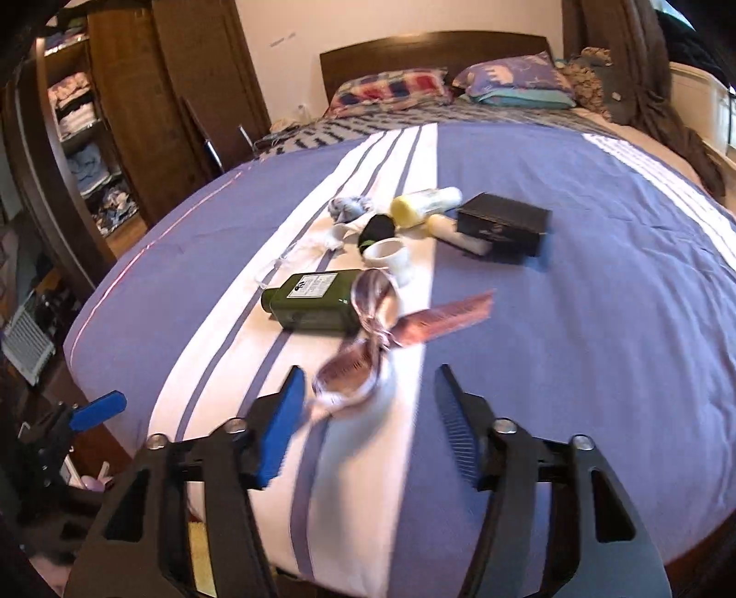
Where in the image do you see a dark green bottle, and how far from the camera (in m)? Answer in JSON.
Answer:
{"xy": [313, 299], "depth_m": 0.181}

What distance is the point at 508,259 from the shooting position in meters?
0.20

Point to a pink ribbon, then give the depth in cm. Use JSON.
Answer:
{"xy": [354, 377], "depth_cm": 13.0}

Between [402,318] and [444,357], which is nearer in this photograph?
[444,357]

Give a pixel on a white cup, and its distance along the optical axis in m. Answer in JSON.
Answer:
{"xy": [389, 255], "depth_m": 0.195}

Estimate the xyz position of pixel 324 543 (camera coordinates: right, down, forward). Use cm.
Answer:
(-2.1, 11.8, 10.0)

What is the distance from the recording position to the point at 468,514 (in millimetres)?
94

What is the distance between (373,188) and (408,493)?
0.36m

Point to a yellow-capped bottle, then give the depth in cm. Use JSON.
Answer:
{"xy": [423, 205], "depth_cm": 24.8}

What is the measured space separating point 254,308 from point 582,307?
0.25 metres

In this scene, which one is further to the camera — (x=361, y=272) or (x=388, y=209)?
(x=388, y=209)

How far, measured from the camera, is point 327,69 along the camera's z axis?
4.519ft

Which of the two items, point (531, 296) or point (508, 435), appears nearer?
point (508, 435)

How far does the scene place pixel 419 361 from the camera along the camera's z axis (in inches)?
6.10

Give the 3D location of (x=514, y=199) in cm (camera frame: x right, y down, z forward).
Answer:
(16.8, -11.8, 27.7)

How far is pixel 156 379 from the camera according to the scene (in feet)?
0.64

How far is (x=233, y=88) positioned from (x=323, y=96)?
65.9cm

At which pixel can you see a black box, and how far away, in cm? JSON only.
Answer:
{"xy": [502, 226], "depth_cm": 18.5}

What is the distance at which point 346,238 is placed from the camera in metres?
0.27

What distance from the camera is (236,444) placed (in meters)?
0.06

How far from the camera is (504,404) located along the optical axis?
0.406ft

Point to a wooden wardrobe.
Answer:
(115,115)

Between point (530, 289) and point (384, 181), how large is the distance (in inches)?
11.33
